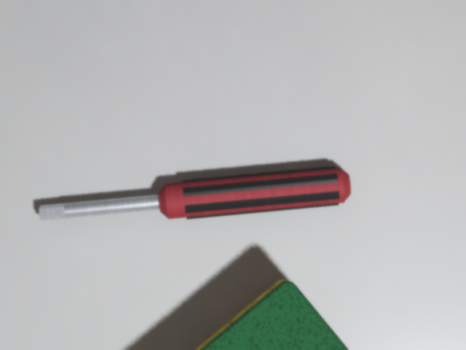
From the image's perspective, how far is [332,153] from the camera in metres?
0.435

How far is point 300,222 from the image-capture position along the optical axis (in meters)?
0.432

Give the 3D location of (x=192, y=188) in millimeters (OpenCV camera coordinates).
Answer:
(-16, 5, 419)

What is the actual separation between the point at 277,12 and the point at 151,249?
0.108 m

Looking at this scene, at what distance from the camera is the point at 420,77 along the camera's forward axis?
437 millimetres

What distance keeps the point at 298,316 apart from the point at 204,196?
6.1 centimetres

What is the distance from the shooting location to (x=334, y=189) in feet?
1.375

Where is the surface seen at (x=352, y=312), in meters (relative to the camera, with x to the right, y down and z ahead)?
(0.047, 0.054, 0.430)

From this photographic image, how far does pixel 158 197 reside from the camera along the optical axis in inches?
16.66

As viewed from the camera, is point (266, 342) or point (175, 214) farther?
point (175, 214)

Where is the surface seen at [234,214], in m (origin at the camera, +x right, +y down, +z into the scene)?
(0.000, 0.015, 0.425)

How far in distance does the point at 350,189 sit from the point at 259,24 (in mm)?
77

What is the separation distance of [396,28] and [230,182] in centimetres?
9.3

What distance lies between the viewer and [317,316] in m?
0.392

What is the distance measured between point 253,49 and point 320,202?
0.068 meters

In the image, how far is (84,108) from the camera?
436 millimetres

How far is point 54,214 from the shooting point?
0.423m

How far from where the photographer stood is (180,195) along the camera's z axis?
419mm

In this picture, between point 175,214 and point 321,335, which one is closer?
point 321,335

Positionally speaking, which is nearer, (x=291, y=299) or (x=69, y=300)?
(x=291, y=299)

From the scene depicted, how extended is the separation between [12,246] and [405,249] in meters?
0.156
